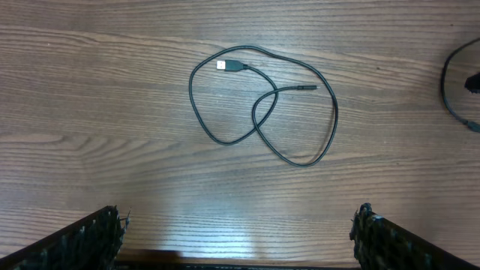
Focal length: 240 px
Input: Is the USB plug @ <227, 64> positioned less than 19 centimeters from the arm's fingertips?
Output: No
